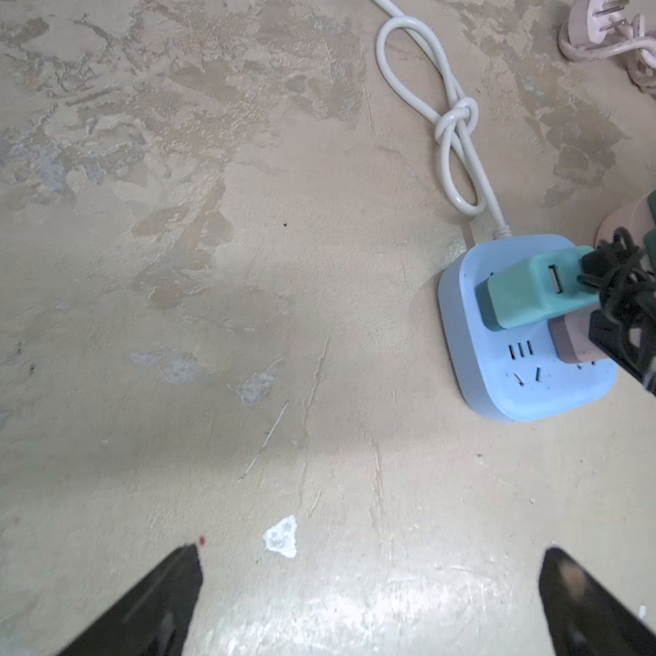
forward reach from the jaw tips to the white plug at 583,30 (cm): 30
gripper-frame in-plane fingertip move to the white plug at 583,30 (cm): 18 to the right and 15 up
